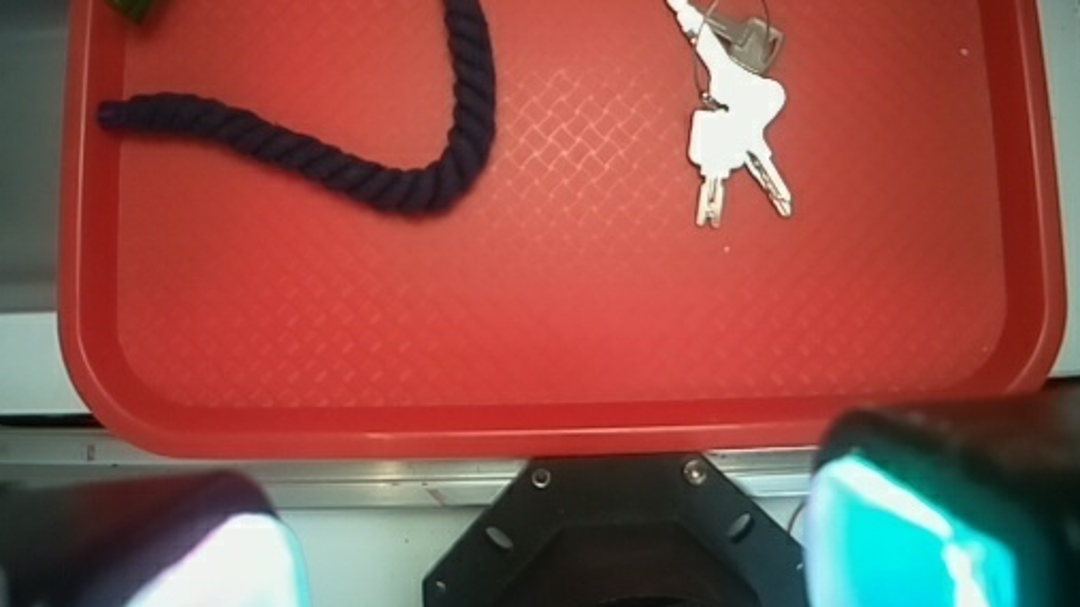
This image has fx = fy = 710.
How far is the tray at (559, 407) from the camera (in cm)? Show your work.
Actual span ~ 41.9 cm
Edge pixels: (66, 105), (1044, 94)
Span in pixels = sqrt((1044 - 66)**2 + (105 - 94)**2) = 978 px
Depth = focal length * actual span / span in pixels = 710 * 41.9 / 978 = 30.4 cm
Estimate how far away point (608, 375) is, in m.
0.293
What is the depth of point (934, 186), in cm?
30.6
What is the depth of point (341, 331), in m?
0.289
